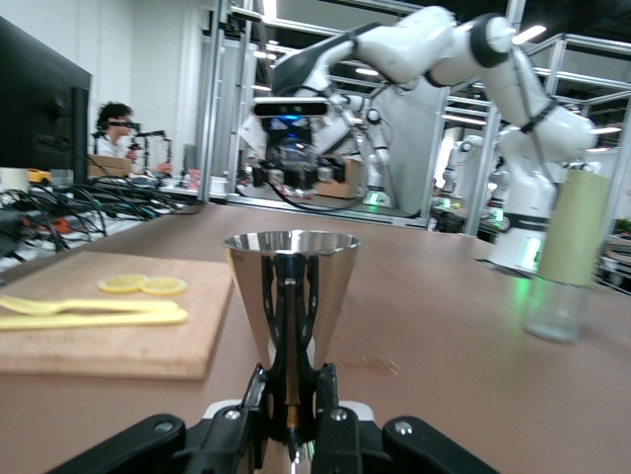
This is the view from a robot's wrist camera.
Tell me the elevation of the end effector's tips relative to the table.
around 9.2 centimetres
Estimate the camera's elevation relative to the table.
around 18.3 centimetres
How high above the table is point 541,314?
around 3.1 centimetres
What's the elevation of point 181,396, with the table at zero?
around 0.0 centimetres
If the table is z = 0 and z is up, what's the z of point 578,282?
around 8.6 centimetres
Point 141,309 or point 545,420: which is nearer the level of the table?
point 545,420
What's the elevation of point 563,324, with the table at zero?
around 2.5 centimetres
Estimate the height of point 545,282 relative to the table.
around 7.7 centimetres
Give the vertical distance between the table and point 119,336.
around 1.8 centimetres
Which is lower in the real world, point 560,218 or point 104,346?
point 104,346
